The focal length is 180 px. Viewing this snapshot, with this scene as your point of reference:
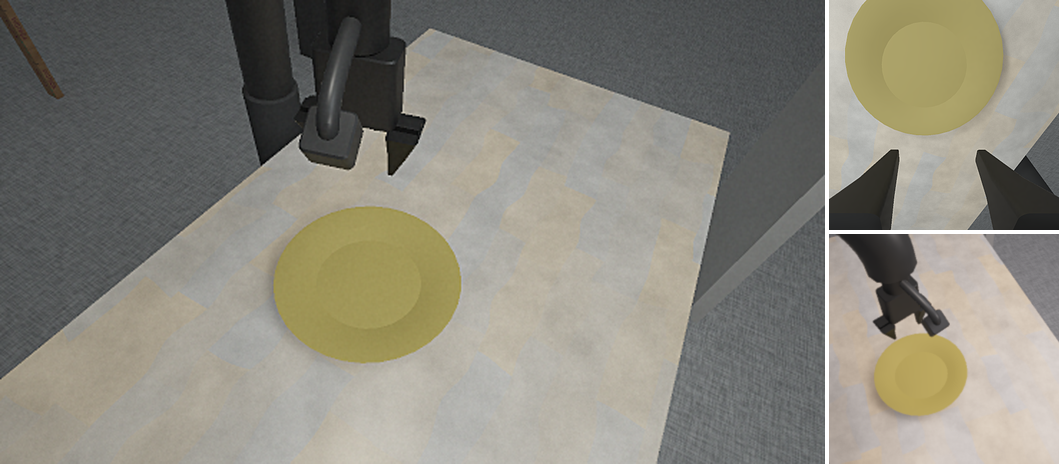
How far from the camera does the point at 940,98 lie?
0.953ft

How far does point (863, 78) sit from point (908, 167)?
0.201m

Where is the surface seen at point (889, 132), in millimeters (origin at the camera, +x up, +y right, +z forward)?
(-32, -99, 317)

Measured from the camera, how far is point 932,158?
14.06 inches

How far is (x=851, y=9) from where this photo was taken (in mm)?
221

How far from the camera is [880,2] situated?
0.209m

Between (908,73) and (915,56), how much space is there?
0.027m

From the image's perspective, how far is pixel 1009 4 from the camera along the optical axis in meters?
0.242

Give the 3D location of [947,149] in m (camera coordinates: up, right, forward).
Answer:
(-0.067, 0.005, 0.349)

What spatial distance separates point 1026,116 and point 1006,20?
0.530 feet

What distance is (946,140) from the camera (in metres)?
0.338

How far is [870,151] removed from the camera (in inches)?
13.12

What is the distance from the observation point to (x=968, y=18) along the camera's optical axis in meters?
0.233

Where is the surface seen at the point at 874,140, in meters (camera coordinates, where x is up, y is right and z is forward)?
(-0.048, -0.131, 0.322)

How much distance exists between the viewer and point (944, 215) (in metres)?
0.455
